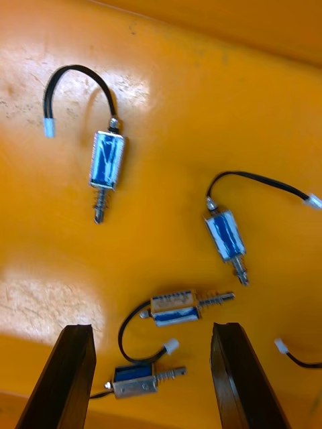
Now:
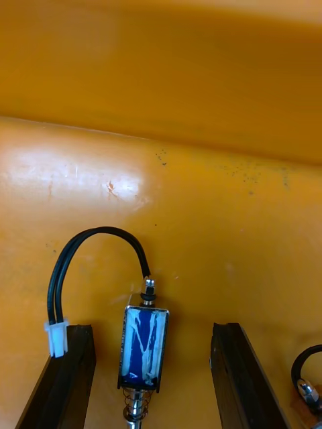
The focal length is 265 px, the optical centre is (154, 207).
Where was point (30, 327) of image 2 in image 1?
[32, 149]
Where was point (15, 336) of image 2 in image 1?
[21, 154]
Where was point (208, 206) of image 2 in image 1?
[163, 72]
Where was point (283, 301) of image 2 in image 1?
[208, 149]
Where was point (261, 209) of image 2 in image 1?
[202, 78]
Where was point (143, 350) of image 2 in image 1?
[106, 162]
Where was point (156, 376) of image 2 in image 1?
[114, 180]
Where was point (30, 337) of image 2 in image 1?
[32, 156]
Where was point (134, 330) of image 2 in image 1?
[100, 148]
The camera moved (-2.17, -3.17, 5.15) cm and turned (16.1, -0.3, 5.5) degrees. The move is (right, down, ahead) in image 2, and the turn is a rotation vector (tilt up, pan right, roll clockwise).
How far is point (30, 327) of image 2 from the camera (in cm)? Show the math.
Same point in image 1: (32, 149)
Lens distortion: small
With the camera's turn undone = (32, 149) rotated by (-16.1, 0.3, -5.5) degrees = (34, 236)
Disparity in y = 236 - 327 = -91 px
Pixels from centre = 236 - 207 = 29 px
Depth = (focal length × move down - pixels from centre × move ahead) / disparity = (265 × (-3.17) - 29 × 5.15) / (-91) = (-840.05 - 149.35) / (-91) = -989.4 / (-91) = 10.9 cm
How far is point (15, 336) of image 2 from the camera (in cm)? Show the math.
Same point in image 1: (21, 154)
Lens distortion: small
With the camera's turn undone = (21, 154) rotated by (-16.1, 0.3, -5.5) degrees = (23, 242)
Disparity in y = 242 - 336 = -94 px
Pixels from centre = 242 - 207 = 35 px
Depth = (focal length × move down - pixels from centre × move ahead) / disparity = (265 × (-3.17) - 35 × 5.15) / (-94) = (-840.05 - 180.25) / (-94) = -1020.3 / (-94) = 10.9 cm
